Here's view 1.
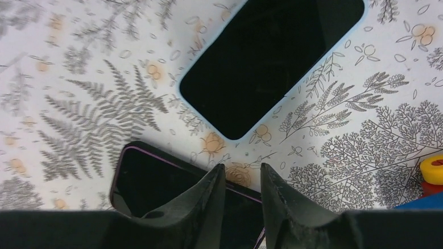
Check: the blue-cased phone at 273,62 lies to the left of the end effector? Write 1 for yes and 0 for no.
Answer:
0
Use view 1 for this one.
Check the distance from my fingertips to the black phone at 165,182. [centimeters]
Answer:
10.7
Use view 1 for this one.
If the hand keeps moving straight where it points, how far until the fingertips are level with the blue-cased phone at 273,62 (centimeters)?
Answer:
8.7
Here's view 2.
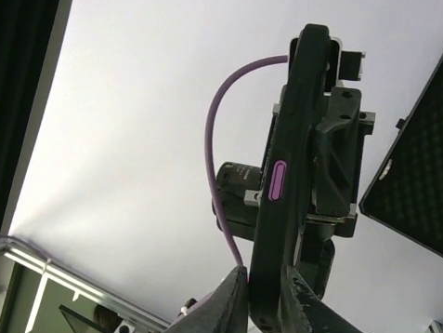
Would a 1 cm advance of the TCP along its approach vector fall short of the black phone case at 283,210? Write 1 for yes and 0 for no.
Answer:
1
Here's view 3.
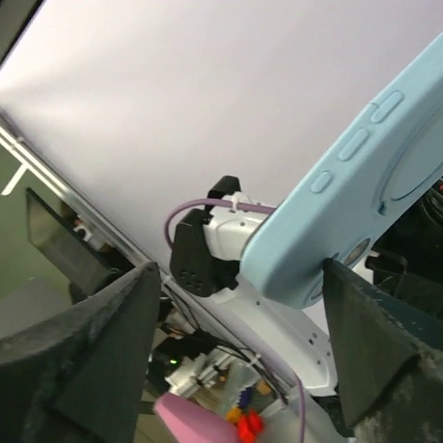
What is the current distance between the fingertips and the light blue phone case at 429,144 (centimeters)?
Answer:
7.6
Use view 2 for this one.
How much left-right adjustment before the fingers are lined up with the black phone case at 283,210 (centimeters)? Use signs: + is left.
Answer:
-0.7
